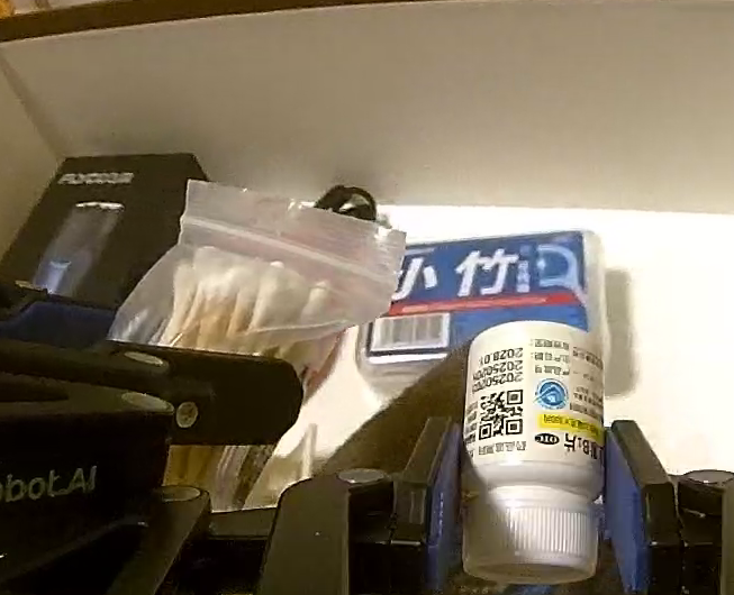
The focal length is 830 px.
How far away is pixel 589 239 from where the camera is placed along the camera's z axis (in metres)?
0.290

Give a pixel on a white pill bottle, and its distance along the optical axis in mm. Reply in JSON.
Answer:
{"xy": [534, 428], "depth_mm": 133}

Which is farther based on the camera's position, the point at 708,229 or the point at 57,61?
the point at 57,61

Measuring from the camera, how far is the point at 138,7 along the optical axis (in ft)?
1.036

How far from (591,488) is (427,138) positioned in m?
0.217

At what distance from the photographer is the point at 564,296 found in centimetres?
27.6

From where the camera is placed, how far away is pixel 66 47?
346 millimetres

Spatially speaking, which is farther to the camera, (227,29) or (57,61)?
(57,61)

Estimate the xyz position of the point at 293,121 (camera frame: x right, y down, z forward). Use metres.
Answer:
(-0.031, -0.071, 0.338)

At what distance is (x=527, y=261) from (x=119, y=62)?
0.193 meters

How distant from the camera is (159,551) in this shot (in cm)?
8.2

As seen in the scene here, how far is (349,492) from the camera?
9.7 centimetres

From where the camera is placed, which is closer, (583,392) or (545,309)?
(583,392)

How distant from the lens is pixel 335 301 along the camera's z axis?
0.584ft

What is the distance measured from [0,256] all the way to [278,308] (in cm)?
25.9

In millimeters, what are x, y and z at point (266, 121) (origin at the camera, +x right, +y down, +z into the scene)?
(-43, -72, 343)

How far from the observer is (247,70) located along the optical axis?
323mm

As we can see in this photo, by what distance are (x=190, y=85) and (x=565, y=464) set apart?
261 millimetres
